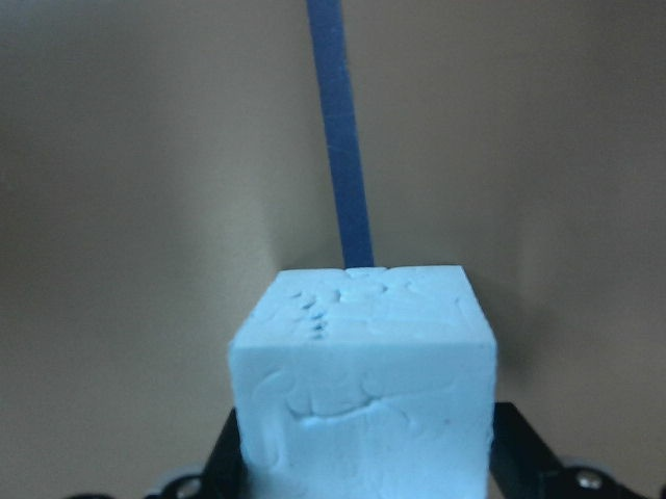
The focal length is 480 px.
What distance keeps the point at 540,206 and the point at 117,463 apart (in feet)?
0.610

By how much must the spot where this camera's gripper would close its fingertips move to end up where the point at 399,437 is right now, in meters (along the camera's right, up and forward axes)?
(0.003, 0.015, -0.050)

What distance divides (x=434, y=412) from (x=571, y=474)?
0.111 ft

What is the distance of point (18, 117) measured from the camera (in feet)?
0.528

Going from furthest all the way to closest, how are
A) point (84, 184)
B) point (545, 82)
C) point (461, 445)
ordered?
point (84, 184)
point (545, 82)
point (461, 445)

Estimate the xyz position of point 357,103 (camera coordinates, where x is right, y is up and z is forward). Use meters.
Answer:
(0.007, 0.045, 0.149)

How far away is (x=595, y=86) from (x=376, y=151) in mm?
67

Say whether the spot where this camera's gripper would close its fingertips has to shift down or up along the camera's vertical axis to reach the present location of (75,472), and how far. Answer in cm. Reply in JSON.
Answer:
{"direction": "down", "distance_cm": 3.3}

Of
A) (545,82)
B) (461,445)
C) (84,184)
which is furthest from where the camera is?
(84,184)

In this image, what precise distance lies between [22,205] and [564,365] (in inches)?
7.69

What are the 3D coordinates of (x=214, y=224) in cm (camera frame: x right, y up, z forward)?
(-4.1, 0.9, 16.4)

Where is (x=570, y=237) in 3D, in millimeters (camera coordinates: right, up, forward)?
(75, 4, 153)

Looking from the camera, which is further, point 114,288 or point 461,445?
point 114,288

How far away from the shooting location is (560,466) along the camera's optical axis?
11.3 centimetres

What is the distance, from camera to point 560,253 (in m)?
0.155

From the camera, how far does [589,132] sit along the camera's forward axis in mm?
145

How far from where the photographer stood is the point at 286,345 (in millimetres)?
108

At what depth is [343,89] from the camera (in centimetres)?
14.9

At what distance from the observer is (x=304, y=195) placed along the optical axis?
0.158 meters

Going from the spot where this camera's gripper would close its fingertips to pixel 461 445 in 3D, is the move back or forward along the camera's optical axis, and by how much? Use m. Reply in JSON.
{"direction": "back", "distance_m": 0.051}

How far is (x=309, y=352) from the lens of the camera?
107 millimetres

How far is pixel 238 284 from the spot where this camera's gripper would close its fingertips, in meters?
0.065

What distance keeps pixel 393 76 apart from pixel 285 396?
0.098 m

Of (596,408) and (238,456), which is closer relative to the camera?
(238,456)

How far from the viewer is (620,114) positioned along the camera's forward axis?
0.468 ft

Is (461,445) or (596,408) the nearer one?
(461,445)

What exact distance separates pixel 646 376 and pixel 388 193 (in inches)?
4.22
